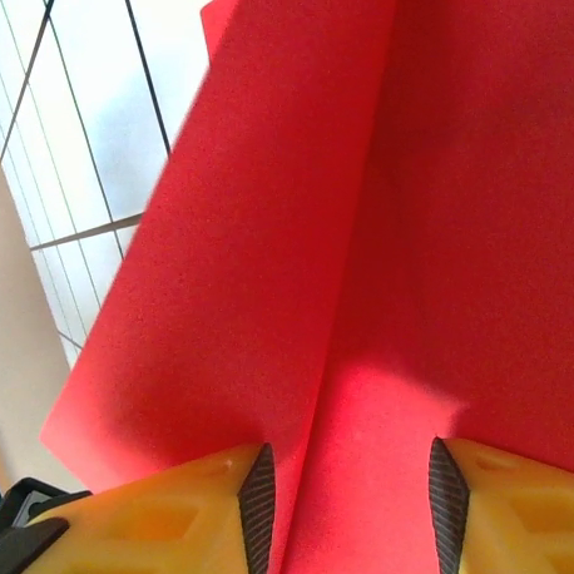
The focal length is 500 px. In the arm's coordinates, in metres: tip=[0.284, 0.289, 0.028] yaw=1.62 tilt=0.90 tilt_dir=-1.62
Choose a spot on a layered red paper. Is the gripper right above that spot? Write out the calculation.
Layered red paper: at (374, 266)
Spot straight below the gripper: (405, 435)
Error right in the picture ~ -0.009 m
Error up in the picture ~ 0.034 m
Picture right, in the arm's axes = (cos(yaw), sin(yaw)) = (cos(1.62), sin(1.62)) = (-0.049, 0.999)
Picture up, in the arm's axes = (-sin(yaw), cos(yaw)) = (-0.999, -0.049)
Move = error right * picture right + error up * picture up = -0.009 * (-0.049, 0.999) + 0.034 * (-0.999, -0.049) = (-0.034, -0.011) m
Goal = tip + move = (0.284, 0.289) + (-0.034, -0.011) = (0.250, 0.278) m
Length of the move = sqrt((-0.034)**2 + (-0.011)**2) = 0.036 m
Lined up (within 0.02 m)? 0.036 >= 0.02, so no
